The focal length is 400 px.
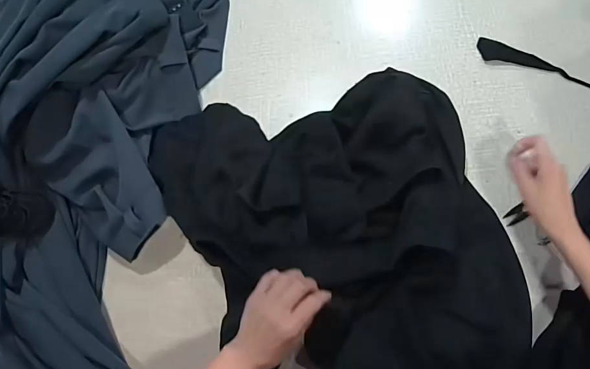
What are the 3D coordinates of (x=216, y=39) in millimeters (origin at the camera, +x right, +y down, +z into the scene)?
(-140, -248, 645)

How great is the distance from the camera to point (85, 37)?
18.78 inches

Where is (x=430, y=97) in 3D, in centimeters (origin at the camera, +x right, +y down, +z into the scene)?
(17.5, -11.2, 48.5)

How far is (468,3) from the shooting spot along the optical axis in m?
0.567

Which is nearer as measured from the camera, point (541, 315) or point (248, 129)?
point (541, 315)

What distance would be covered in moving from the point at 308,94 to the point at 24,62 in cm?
43.4

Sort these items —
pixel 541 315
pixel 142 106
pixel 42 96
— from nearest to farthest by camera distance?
pixel 541 315 < pixel 42 96 < pixel 142 106

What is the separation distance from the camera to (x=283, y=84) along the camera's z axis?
0.599m

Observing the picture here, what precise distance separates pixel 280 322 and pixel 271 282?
0.143 ft

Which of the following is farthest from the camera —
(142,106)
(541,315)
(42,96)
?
(142,106)

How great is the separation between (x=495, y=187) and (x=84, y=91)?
1.977 ft

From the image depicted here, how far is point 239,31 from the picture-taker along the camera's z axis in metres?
0.646

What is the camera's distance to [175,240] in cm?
55.6

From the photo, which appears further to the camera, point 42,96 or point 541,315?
point 42,96

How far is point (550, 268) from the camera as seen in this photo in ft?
1.456

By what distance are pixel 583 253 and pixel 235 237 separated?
1.294 feet

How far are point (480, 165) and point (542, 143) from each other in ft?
0.461

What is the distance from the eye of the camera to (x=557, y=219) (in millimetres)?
327

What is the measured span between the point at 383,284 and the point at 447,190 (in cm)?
13.8

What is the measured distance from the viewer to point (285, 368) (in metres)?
0.481

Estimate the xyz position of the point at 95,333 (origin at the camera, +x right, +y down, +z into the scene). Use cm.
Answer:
(-29.1, 21.8, 49.4)

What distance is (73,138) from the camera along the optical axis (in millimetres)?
511
